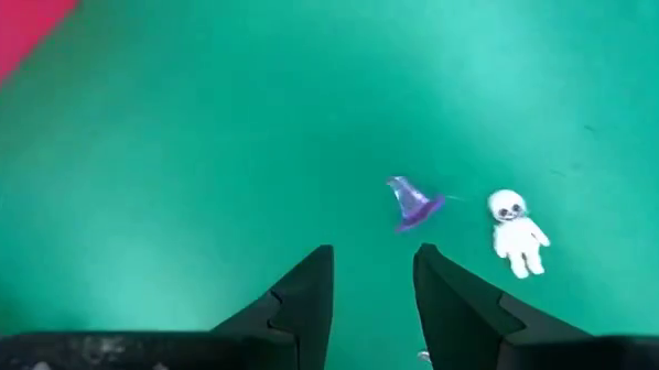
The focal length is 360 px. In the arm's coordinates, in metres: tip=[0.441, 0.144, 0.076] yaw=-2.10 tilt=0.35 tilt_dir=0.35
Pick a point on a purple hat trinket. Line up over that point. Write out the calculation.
Purple hat trinket: at (410, 204)
Going straight down, the gripper lands at: (397, 225)
Gap right in the picture ≈ 0.006 m
Gap up in the picture ≈ 0.010 m
Picture right, in the arm's axes = (cos(yaw), sin(yaw)) = (cos(-2.10), sin(-2.10)) = (-0.505, -0.863)
Picture up, in the arm's axes = (-sin(yaw), cos(yaw)) = (0.863, -0.505)
Move = gap right × picture right + gap up × picture up = 0.006 × (-0.505, -0.863) + 0.010 × (0.863, -0.505) = (0.006, -0.010) m
New position = tip + move = (0.441, 0.144) + (0.006, -0.010) = (0.447, 0.134) m
Distance to move = √(0.006² + (-0.010)²) = 0.012 m
Lined up already (within 0.02 m)? 0.012 < 0.02, so yes
